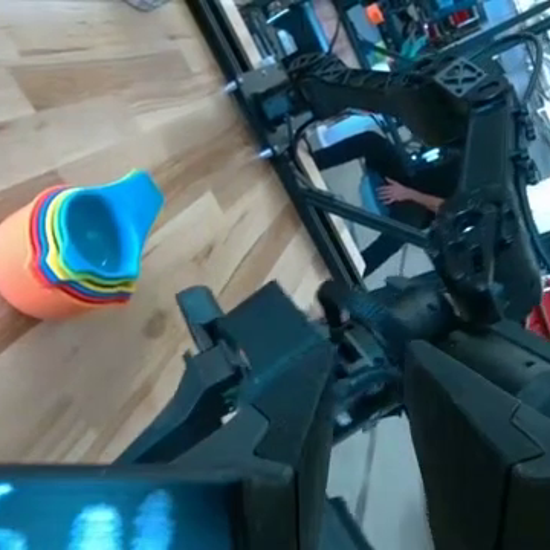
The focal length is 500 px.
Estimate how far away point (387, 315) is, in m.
0.280
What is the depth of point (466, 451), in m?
0.074
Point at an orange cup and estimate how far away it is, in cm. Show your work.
Position in the image: (38, 298)
Edge pixels: (3, 222), (59, 318)
Size in the image = sqrt((59 - 3)^2 + (318 - 222)^2) = 111 px
True size: about 7.1 cm
Depth = focal length * true size / size in the image = 500 * 7.1 / 111 = 32.0 cm
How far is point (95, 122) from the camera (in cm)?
45.3
